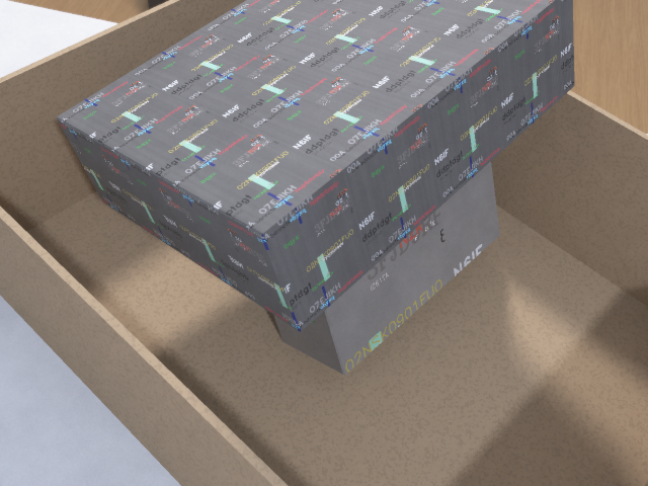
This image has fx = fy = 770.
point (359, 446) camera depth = 438 mm.
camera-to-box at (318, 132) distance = 341 mm.
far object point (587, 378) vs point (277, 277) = Point (587, 378).
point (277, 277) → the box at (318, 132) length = 70 mm.
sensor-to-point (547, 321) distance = 501 mm.
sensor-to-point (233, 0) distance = 541 mm.
